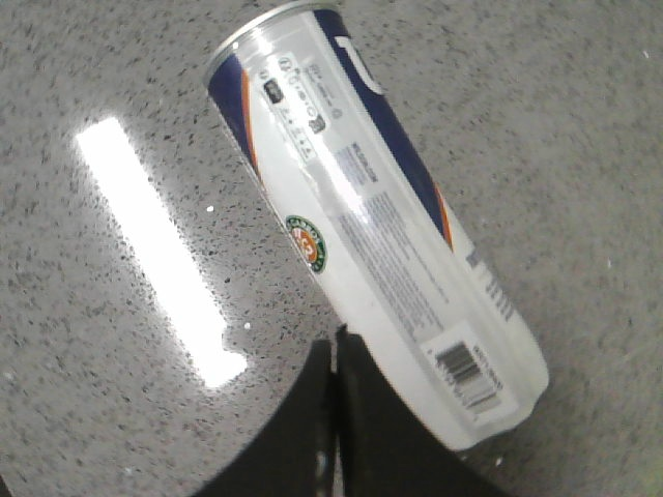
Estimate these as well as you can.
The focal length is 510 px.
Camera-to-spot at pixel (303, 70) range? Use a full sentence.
The picture puts the spot at pixel (303, 70) at a depth of 18.0 centimetres.
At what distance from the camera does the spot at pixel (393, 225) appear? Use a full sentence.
As far as I can tell, the spot at pixel (393, 225) is 18.4 centimetres from the camera.
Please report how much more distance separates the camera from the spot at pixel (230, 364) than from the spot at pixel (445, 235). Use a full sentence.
The spot at pixel (230, 364) is more remote from the camera than the spot at pixel (445, 235) by 8.4 centimetres.
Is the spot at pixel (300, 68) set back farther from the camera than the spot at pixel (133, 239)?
no
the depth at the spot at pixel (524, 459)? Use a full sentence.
The spot at pixel (524, 459) lies at roughly 28.4 centimetres from the camera.
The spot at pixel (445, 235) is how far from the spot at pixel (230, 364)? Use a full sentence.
From the spot at pixel (230, 364) to the spot at pixel (445, 235) it is 14.6 centimetres.
